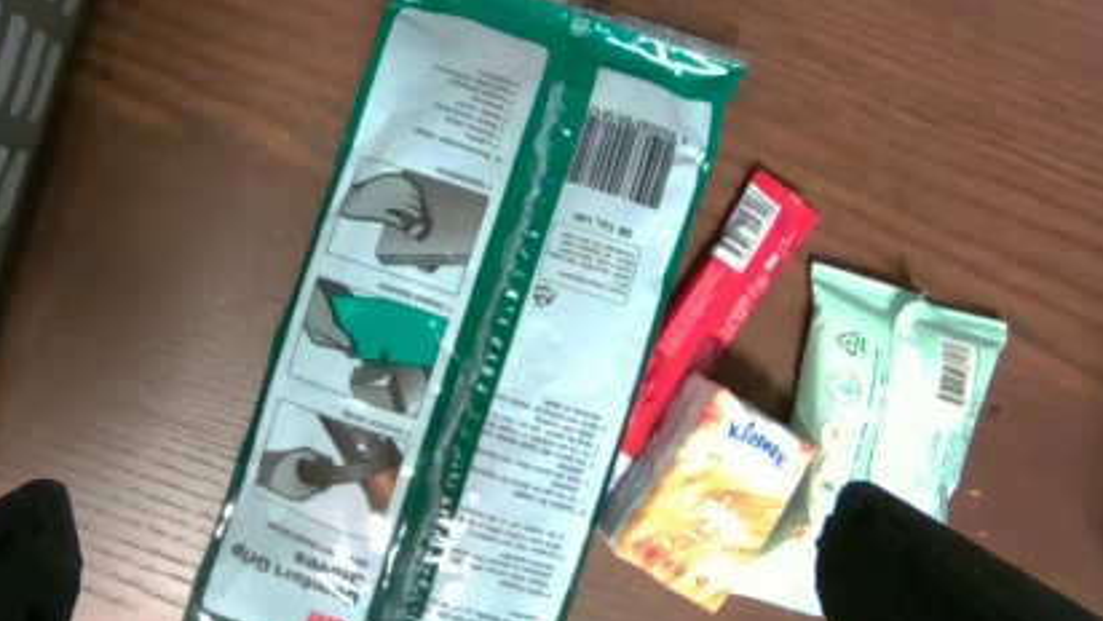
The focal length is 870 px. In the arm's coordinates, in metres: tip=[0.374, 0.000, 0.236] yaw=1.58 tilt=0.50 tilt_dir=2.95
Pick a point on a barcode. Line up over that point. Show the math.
Barcode: at (627, 153)
Going straight down, the gripper lands at: (375, 332)
Gap right in the picture ~ 0.093 m
Gap up in the picture ~ 0.067 m
Picture right, in the arm's axes = (cos(yaw), sin(yaw)) = (cos(1.58), sin(1.58)) = (-0.009, 1.000)
Picture up, in the arm's axes = (-sin(yaw), cos(yaw)) = (-1.000, -0.009)
Move = gap right * picture right + gap up * picture up = 0.093 * (-0.009, 1.000) + 0.067 * (-1.000, -0.009) = (-0.068, 0.092) m
Goal = tip + move = (0.374, 0.000) + (-0.068, 0.092) = (0.306, 0.092) m
Length of the move = sqrt((-0.068)**2 + 0.092**2) = 0.114 m
Already lined up (within 0.02 m)? 0.114 >= 0.02, so no
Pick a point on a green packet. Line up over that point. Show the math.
Green packet: at (531, 140)
Going straight down, the gripper lands at: (375, 332)
Gap right in the picture ~ 0.057 m
Gap up in the picture ~ 0.071 m
Picture right, in the arm's axes = (cos(yaw), sin(yaw)) = (cos(1.58), sin(1.58)) = (-0.009, 1.000)
Picture up, in the arm's axes = (-sin(yaw), cos(yaw)) = (-1.000, -0.009)
Move = gap right * picture right + gap up * picture up = 0.057 * (-0.009, 1.000) + 0.071 * (-1.000, -0.009) = (-0.072, 0.056) m
Goal = tip + move = (0.374, 0.000) + (-0.072, 0.056) = (0.302, 0.056) m
Length of the move = sqrt((-0.072)**2 + 0.056**2) = 0.091 m
Already lined up (within 0.02 m)? 0.091 >= 0.02, so no
